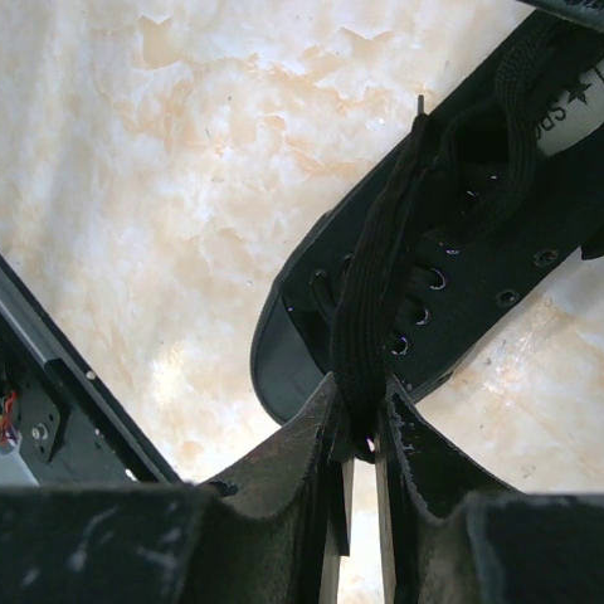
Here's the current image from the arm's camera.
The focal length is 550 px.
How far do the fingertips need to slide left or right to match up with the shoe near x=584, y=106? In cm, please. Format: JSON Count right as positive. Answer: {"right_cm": 6.7}
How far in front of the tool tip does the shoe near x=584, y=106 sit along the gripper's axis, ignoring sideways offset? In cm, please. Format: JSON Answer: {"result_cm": 7.0}
